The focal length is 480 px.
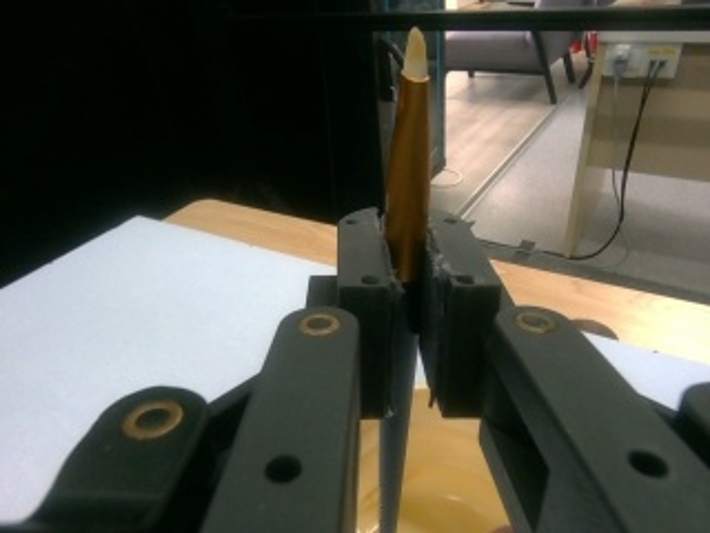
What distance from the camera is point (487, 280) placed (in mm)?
81

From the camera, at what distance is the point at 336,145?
5.064 ft

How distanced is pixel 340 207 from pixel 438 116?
41.81 inches

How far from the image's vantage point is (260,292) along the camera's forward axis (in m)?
0.467

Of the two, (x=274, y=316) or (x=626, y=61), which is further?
(x=626, y=61)

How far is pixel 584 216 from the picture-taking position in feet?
5.411

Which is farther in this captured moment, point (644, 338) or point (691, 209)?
point (691, 209)

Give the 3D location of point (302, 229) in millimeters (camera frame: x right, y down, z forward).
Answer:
(-64, -45, 595)

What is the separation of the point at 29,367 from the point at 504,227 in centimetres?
171.5

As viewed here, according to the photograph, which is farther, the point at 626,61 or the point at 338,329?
the point at 626,61

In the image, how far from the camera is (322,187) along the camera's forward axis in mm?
1564

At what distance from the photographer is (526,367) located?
0.064 metres

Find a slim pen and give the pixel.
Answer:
(407,143)

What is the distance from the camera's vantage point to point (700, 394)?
2.43 inches

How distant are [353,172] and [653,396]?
4.548ft

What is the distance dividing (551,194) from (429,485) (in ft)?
6.612

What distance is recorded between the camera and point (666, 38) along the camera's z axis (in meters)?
1.194

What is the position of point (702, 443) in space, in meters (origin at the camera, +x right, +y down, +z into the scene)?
(0.042, 0.021, 0.057)
